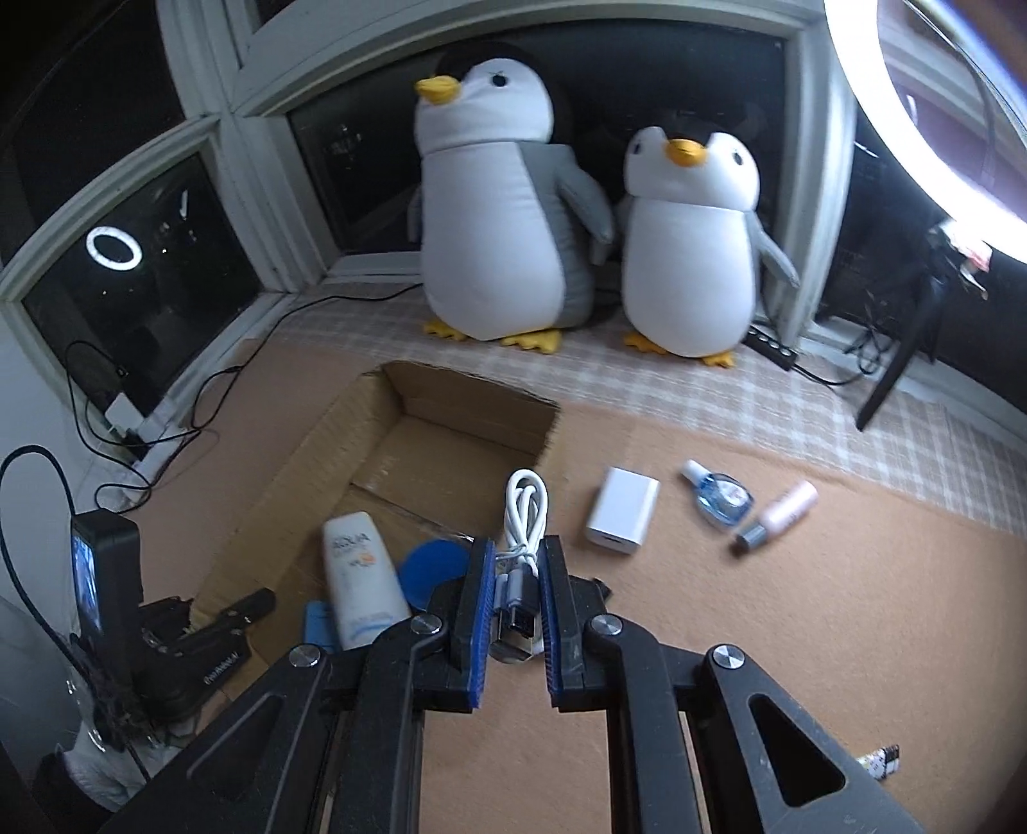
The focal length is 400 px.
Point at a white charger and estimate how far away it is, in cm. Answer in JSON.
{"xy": [621, 520], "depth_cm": 23.4}
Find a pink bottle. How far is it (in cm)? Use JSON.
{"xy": [780, 517], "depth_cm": 21.7}
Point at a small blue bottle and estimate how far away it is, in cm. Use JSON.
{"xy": [719, 498], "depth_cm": 23.8}
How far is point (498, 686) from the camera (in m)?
0.204
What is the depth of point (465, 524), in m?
0.265
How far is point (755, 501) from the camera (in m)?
0.245
